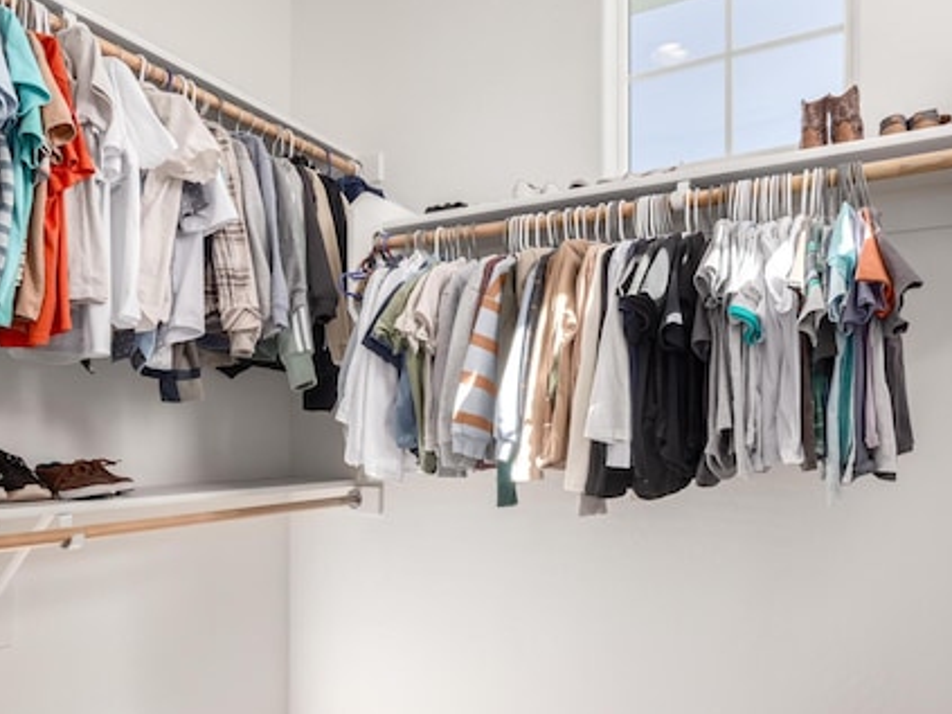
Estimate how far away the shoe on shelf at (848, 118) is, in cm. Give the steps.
Endpoints: (849, 87), (855, 140)
True span ≈ 11.5 cm
Apparent span = √((855 - 849)² + (140 - 87)²) = 53 px
Focal length ≈ 680 px
Depth = focal length · true span / apparent span = 680 · 11.5 / 53 = 147.5 cm
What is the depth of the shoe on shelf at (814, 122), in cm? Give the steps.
Endpoints: (815, 98), (814, 147)
True span ≈ 10.7 cm
Apparent span = √((815 - 814)² + (147 - 98)²) = 49 px
Depth = focal length · true span / apparent span = 680 · 10.7 / 49 = 148.5 cm
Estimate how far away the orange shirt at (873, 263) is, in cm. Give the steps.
Endpoints: (860, 210), (891, 312)
True span ≈ 19.0 cm
Apparent span = √((891 - 860)² + (312 - 210)²) = 107 px
Depth = focal length · true span / apparent span = 680 · 19.0 / 107 = 120.7 cm
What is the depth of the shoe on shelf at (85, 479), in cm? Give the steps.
Endpoints: (45, 487), (131, 478)
True span ≈ 19.3 cm
Apparent span = √((131 - 45)² + (487 - 478)²) = 86 px
Depth = focal length · true span / apparent span = 680 · 19.3 / 86 = 152.6 cm
